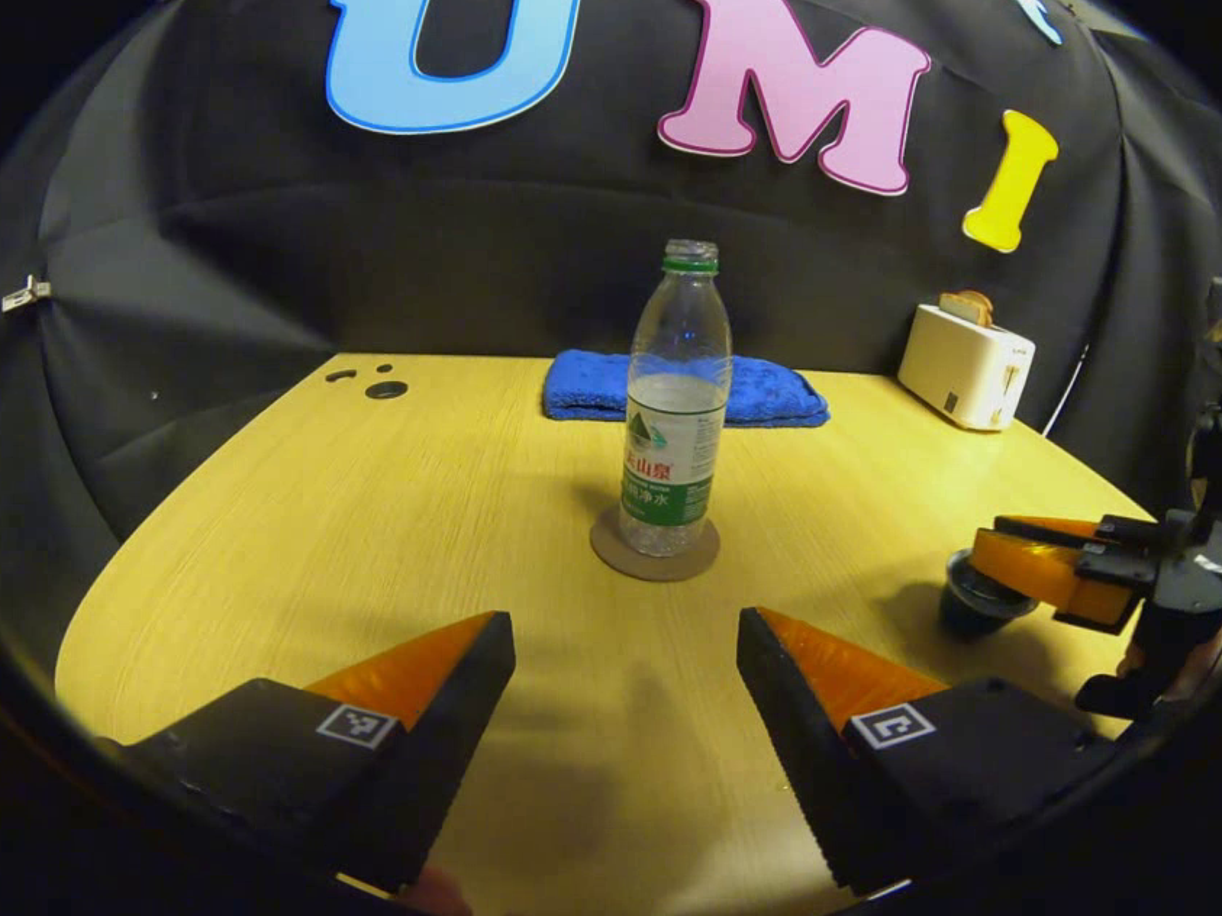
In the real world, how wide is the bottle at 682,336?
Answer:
It's about 2 inches across.
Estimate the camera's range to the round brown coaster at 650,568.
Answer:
Estimated at 12 inches.
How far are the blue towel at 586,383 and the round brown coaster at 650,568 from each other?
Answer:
I'd say 11 inches.
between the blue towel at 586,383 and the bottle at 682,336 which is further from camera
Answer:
the blue towel
